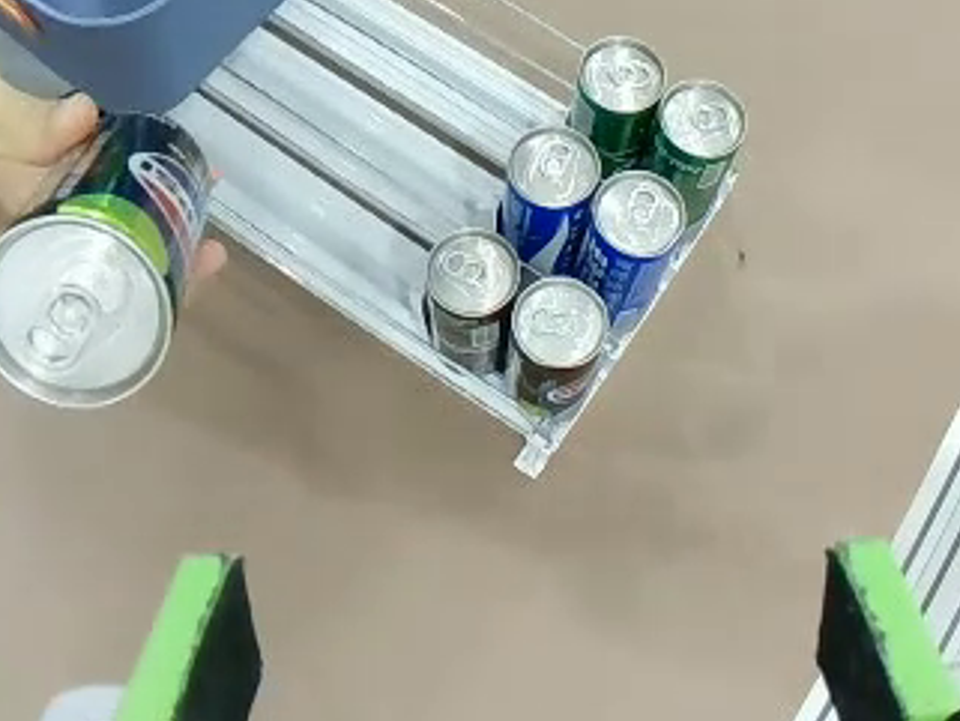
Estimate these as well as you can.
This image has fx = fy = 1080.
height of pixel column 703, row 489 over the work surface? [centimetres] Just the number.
0.0
